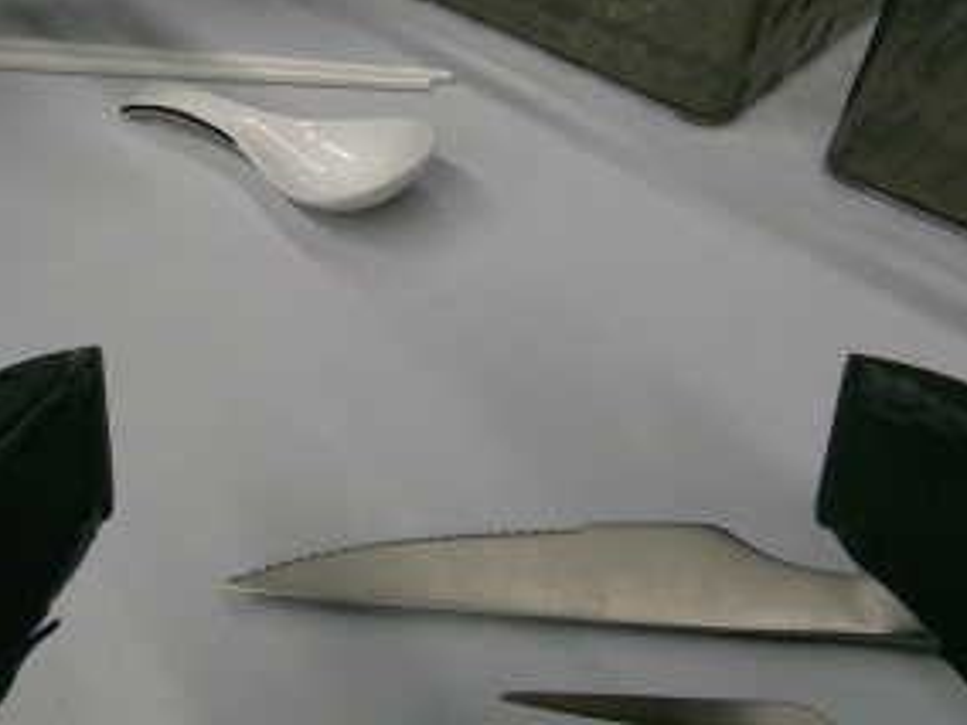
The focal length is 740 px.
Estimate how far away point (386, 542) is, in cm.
15.3
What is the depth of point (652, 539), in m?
0.145
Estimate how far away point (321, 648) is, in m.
0.141
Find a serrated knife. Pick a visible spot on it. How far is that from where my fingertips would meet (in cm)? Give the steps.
Where the fingertips would meet: pixel (446, 359), depth ≈ 11.2 cm
Serrated knife: pixel (587, 576), depth ≈ 14.2 cm
Ahead = object depth - fingertip depth = 14.2 - 11.2 = 3.0 cm
Right of the fingertips ≈ 3.0 cm
Down from the fingertips ≈ 4.4 cm
Distance = sqrt(ahead^2 + right^2 + down^2) = sqrt(3.0^2 + 3.0^2 + 4.4^2) = 6.1 cm
